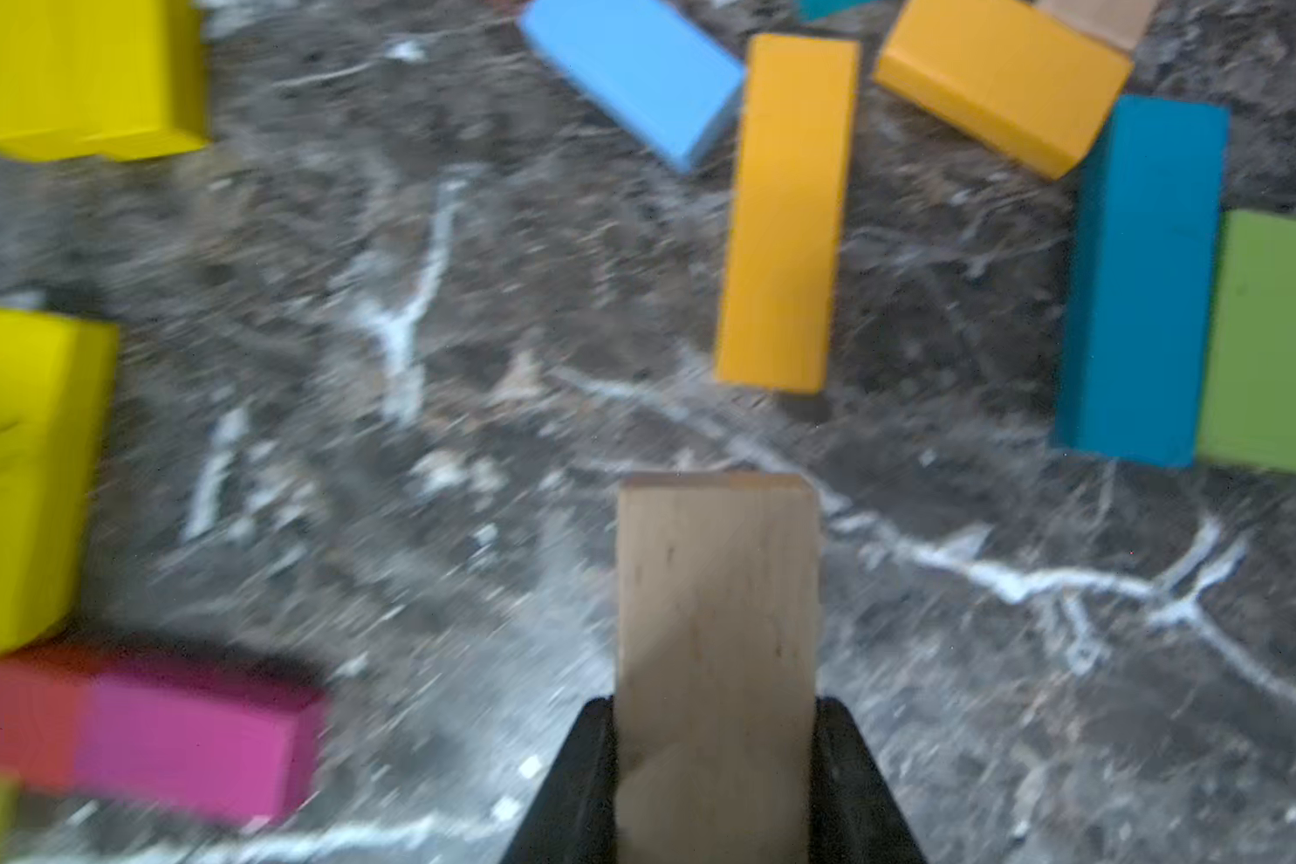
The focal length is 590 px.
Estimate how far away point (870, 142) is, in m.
0.173
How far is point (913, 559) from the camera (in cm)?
16.8
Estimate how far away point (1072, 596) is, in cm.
16.6
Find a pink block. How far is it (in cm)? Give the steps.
Position in the image: (202, 741)
Edge pixels: (85, 716), (316, 765)
Size in the image = √((316 - 85)² + (765 - 716)²) = 236 px
Real size ≈ 6.3 cm
Depth = focal length · real size / size in the image = 590 · 6.3 / 236 = 15.8 cm
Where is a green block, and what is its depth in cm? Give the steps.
Position in the image: (1278, 257)
Edge pixels: (1254, 466), (1288, 217)
Size in the image = √((1288 - 1254)² + (466 - 217)²) = 251 px
Real size ≈ 6.1 cm
Depth = focal length · real size / size in the image = 590 · 6.1 / 251 = 14.3 cm
